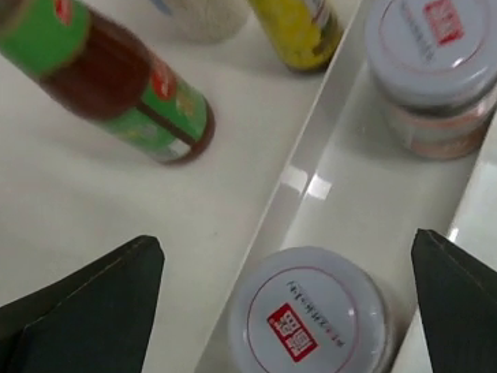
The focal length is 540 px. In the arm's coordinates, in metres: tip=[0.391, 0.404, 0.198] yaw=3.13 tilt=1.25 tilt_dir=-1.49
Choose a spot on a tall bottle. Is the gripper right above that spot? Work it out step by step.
Tall bottle: pixel (85, 58)
Where the gripper would land: (338, 283)
Gap right in the image ≈ -0.105 m
Gap up in the image ≈ 0.103 m
Image right, in the arm's axes = (cos(yaw), sin(yaw)) = (cos(3.13), sin(3.13)) = (-1.000, 0.012)
Image up, in the arm's axes = (-sin(yaw), cos(yaw)) = (-0.012, -1.000)
Move = gap right × image right + gap up × image up = -0.105 × (-1.000, 0.012) + 0.103 × (-0.012, -1.000) = (0.104, -0.104) m
Goal = tip + move = (0.391, 0.404) + (0.104, -0.104) = (0.495, 0.300) m
Distance to move = √(0.104² + (-0.104)²) = 0.147 m
Lined up (within 0.02 m)? 0.147 ≥ 0.02, so no
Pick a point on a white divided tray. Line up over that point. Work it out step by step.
White divided tray: pixel (354, 197)
Where the gripper would land: (338, 283)
Gap right in the image ≈ -0.009 m, ignoring height (the point only appears right of the landing spot because of the viewpoint)
Gap up in the image ≈ 0.066 m
Image right, in the arm's axes = (cos(yaw), sin(yaw)) = (cos(3.13), sin(3.13)) = (-1.000, 0.012)
Image up, in the arm's axes = (-sin(yaw), cos(yaw)) = (-0.012, -1.000)
Move = gap right × image right + gap up × image up = -0.009 × (-1.000, 0.012) + 0.066 × (-0.012, -1.000) = (0.008, -0.066) m
Goal = tip + move = (0.391, 0.404) + (0.008, -0.066) = (0.399, 0.338) m
Distance to move = √(0.008² + (-0.066)²) = 0.066 m
Already lined up (within 0.02 m)? 0.066 ≥ 0.02, so no
